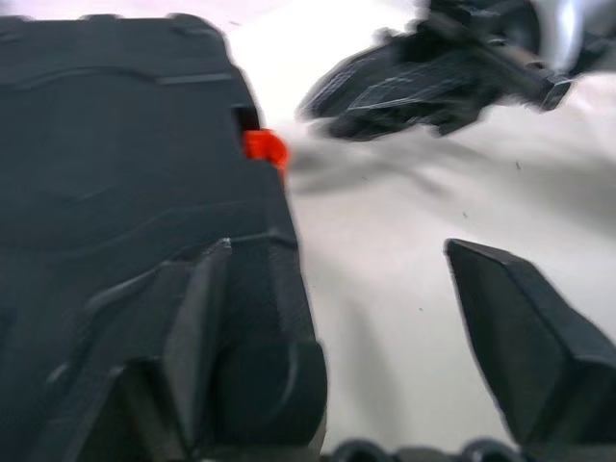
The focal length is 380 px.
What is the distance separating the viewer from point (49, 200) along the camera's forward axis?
0.107 metres

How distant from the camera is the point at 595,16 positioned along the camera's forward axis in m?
0.165

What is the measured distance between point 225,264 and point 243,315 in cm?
1.4

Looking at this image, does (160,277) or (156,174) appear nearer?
(160,277)

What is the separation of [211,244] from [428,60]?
14.0cm

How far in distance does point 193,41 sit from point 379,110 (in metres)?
0.091

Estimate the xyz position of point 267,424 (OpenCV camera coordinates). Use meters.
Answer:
(-0.008, 0.038, 0.074)

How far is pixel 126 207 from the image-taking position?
10.7cm

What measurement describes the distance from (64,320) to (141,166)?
5.1 cm

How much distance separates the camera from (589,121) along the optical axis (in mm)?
323

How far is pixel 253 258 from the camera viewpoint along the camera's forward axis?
0.102 meters

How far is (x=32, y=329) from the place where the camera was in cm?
8.4

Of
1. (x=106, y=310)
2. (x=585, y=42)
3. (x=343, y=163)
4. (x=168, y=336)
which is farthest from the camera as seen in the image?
(x=343, y=163)

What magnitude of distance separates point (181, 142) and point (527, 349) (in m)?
0.112

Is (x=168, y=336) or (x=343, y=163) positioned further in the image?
(x=343, y=163)

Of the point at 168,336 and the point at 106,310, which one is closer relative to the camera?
the point at 168,336

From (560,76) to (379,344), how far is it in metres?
0.131

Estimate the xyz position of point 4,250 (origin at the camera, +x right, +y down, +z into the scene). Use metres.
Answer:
(-0.078, 0.005, 0.097)

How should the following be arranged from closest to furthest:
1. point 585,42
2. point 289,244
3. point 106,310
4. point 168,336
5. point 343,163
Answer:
point 168,336, point 106,310, point 289,244, point 585,42, point 343,163

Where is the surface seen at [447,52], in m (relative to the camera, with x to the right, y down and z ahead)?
(0.064, -0.083, 0.172)

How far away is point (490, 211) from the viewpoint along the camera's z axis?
22.7cm

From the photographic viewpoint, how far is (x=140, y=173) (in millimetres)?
115

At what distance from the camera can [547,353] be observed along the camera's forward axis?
0.064m
